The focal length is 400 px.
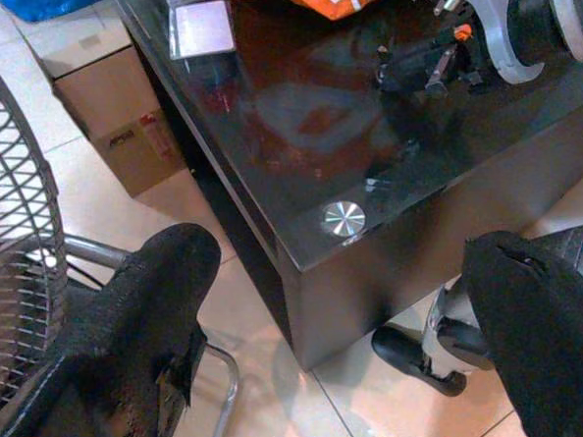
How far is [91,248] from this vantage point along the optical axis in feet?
1.461

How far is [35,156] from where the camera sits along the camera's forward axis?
233mm

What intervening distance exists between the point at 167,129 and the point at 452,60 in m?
0.697

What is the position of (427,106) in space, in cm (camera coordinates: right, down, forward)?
(11.6, -9.5, 33.5)

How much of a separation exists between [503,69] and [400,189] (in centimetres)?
10.5

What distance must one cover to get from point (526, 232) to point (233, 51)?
25.78 inches

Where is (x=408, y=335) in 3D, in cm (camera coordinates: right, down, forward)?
(21.9, 21.9, 73.8)

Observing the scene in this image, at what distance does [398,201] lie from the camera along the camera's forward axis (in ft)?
0.968

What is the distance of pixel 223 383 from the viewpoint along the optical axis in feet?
2.360

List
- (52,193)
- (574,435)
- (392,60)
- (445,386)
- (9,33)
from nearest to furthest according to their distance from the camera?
(574,435)
(52,193)
(392,60)
(445,386)
(9,33)

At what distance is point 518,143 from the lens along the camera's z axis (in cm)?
31.1

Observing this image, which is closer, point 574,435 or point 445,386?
point 574,435

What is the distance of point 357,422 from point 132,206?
2.077 feet

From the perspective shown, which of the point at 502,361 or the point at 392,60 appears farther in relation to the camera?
the point at 392,60

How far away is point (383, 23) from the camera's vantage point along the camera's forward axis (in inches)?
15.33

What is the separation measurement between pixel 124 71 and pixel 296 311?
609 mm

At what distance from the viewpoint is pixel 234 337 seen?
761 mm

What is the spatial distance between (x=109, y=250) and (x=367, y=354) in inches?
19.68

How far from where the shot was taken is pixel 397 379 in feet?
2.338

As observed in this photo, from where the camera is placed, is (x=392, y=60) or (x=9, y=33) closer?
(x=392, y=60)

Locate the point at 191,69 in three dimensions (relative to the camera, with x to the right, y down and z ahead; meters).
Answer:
(-0.093, -0.140, 0.373)

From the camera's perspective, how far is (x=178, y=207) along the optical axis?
34.74 inches

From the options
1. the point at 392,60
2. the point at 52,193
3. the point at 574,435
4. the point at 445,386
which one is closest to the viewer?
the point at 574,435
